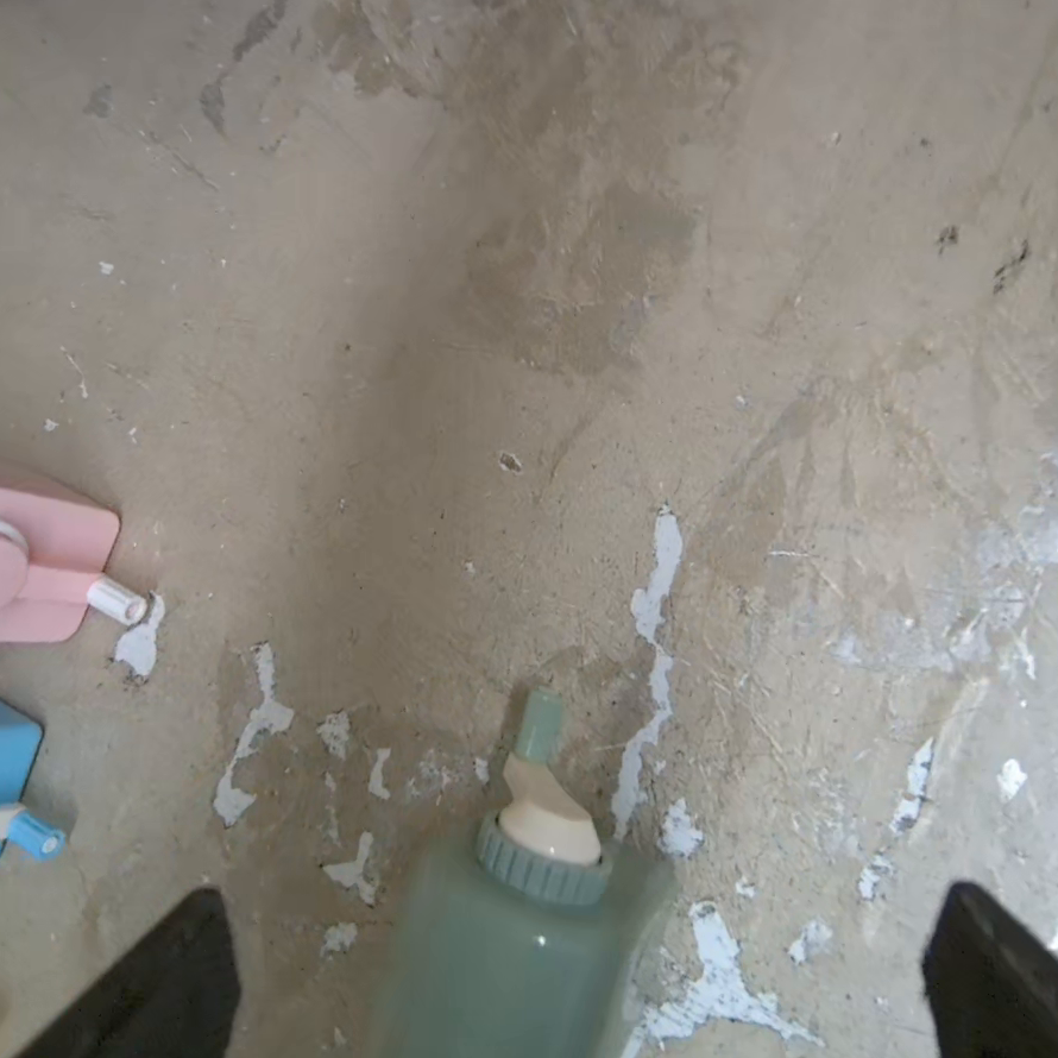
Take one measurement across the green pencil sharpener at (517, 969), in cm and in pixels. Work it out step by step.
Actual span ≈ 5.6 cm
Edges: (393, 934), (626, 1000)
Apparent span = √((626 - 393)² + (1000 - 934)²) = 242 px
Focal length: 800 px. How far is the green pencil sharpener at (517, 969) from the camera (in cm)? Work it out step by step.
Depth = focal length × actual span / apparent span = 800 × 5.6 / 242 = 18.5 cm
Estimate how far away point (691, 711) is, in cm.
25.5
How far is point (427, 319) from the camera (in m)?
0.31
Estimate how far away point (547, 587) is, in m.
0.28
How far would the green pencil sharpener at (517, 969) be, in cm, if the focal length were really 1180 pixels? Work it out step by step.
Depth = focal length × actual span / apparent span = 1180 × 5.6 / 242 = 27.3 cm
